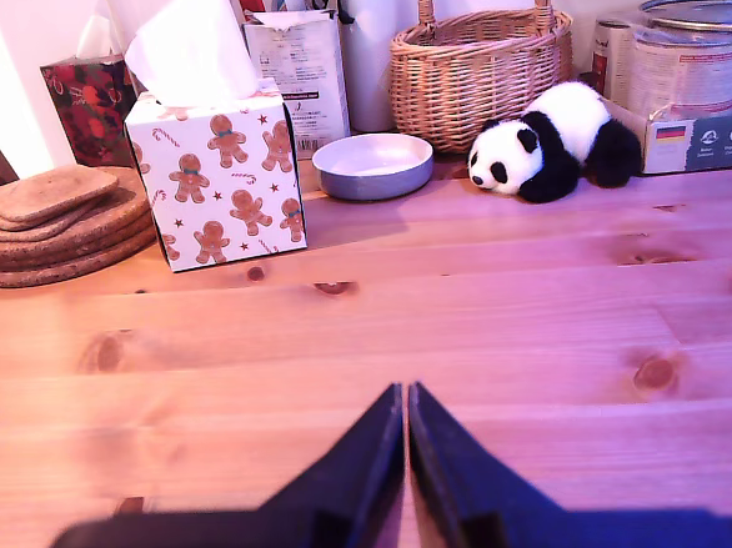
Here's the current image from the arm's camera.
Operator: Roughly how far is point (186, 438) from the tissue box at (214, 172) in the actual scene?
Robot: 20.7 cm.
Operator: Quick check: how far is point (560, 44) from point (38, 105)?
Robot: 64.7 cm.
Operator: How far away does point (186, 438) sit from the point where this was shot?
Robot: 31.2 cm.
Operator: So how far away from us is point (560, 44) in this picture?
Robot: 60.1 cm.
